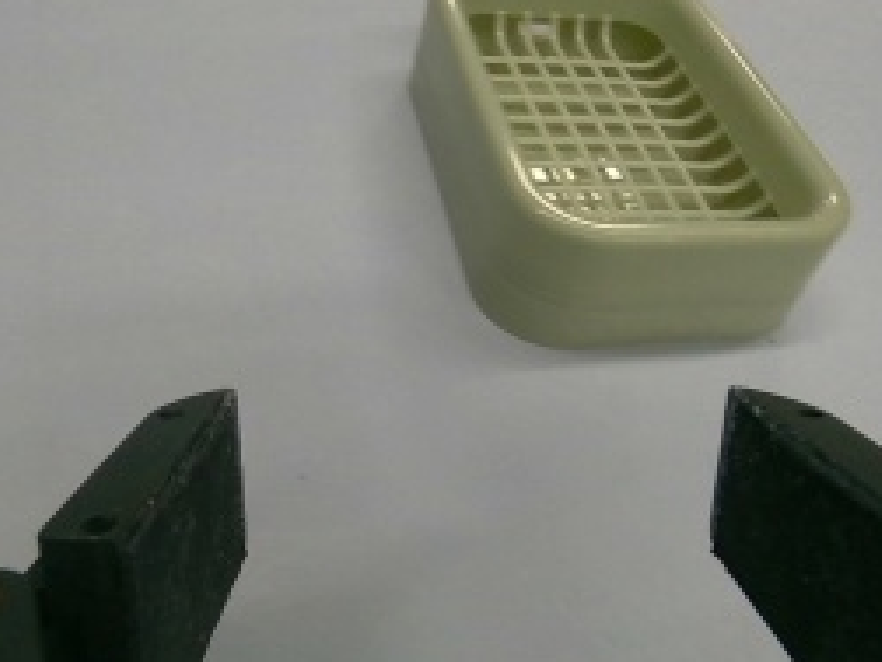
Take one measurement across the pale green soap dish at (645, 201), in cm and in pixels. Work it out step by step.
Physical span ≈ 9.8 cm
Edge pixels: (432, 161), (820, 161)
Span in the image = 820 − 432 = 388 px
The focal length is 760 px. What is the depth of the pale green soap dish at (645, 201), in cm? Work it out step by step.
Distance from the camera = focal length × physical span ÷ span in the image = 760 × 9.8 ÷ 388 = 19.2 cm
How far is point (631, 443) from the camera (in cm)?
16.8
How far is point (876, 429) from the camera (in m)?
0.181
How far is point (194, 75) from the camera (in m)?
0.227
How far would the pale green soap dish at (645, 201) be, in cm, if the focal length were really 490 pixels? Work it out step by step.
Distance from the camera = focal length × physical span ÷ span in the image = 490 × 9.8 ÷ 388 = 12.4 cm
